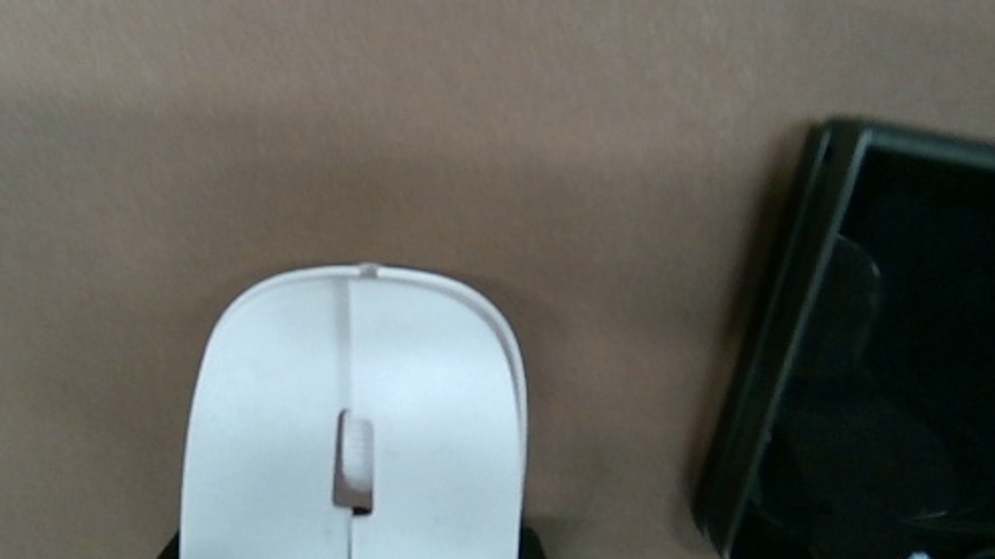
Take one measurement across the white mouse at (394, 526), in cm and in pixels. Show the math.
Actual size ≈ 5.3 cm
Endpoints: (181, 517), (516, 532)
Size in the image = √((516 − 181)² + (532 − 517)²) = 335 px
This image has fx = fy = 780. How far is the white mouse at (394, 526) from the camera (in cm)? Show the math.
Depth = focal length × actual size ÷ size in the image = 780 × 5.3 ÷ 335 = 12.3 cm
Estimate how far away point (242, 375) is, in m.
0.12
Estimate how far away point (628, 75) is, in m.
0.13
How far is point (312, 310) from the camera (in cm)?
12.2
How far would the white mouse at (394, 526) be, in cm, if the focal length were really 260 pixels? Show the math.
Depth = focal length × actual size ÷ size in the image = 260 × 5.3 ÷ 335 = 4.1 cm
